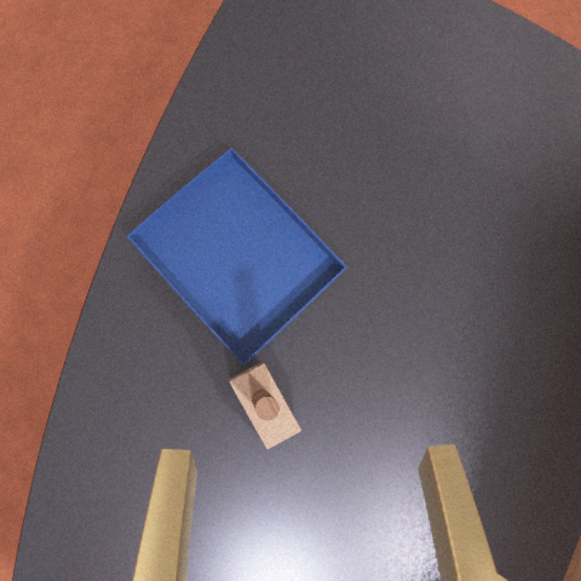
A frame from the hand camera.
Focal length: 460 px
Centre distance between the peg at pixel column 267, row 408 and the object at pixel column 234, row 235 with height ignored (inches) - 5.0 in
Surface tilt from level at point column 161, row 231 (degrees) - 0°
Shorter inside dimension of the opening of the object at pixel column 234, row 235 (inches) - 4.8 in
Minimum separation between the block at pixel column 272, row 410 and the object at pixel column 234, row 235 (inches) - 0.2 in
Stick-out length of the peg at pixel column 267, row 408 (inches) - 2.6 in
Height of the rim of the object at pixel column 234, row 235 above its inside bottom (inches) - 0.5 in
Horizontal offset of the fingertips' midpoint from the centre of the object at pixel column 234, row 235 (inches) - 4.8 in
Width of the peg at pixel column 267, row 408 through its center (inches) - 0.6 in
